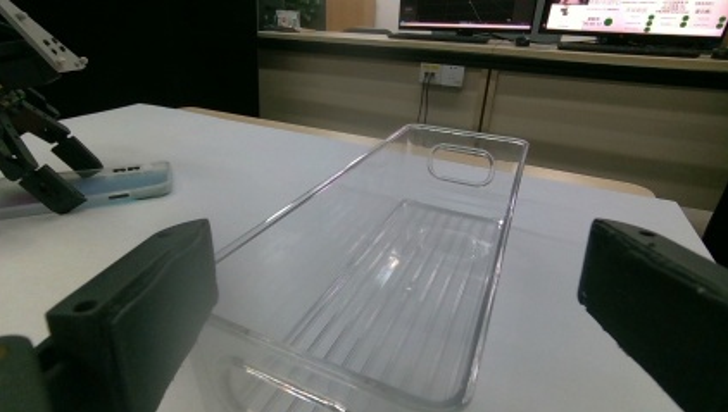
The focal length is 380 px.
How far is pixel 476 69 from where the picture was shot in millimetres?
1411

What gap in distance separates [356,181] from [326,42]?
1.449 m

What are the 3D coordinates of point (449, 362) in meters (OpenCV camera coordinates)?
(0.044, 0.080, 0.191)

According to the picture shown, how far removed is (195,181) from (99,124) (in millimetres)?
296

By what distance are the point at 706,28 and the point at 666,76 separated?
0.687 meters

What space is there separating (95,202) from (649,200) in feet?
1.715

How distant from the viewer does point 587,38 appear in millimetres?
1531

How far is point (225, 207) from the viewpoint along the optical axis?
330 millimetres

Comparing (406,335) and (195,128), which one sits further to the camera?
(195,128)

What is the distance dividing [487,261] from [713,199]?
153.8cm

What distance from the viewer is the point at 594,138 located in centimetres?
136.7

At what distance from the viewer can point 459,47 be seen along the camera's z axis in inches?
52.51

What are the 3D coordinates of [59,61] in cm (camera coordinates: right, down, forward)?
(-23.9, -11.4, 29.2)

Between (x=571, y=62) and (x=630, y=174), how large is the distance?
0.610 meters

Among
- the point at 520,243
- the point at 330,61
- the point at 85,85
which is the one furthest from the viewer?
the point at 330,61

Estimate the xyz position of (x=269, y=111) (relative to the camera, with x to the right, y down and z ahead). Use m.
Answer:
(-0.460, -0.464, 1.833)

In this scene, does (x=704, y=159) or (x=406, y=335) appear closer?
(x=406, y=335)

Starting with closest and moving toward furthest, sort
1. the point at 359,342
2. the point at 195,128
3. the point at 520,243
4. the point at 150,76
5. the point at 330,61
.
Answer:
the point at 359,342
the point at 520,243
the point at 195,128
the point at 150,76
the point at 330,61

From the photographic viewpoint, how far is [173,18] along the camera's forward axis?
1.062 m

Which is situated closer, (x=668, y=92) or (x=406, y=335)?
(x=406, y=335)

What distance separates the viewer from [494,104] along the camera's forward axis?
4.762 feet

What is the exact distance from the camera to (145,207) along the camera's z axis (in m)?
0.325

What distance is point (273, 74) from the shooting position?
1742 millimetres
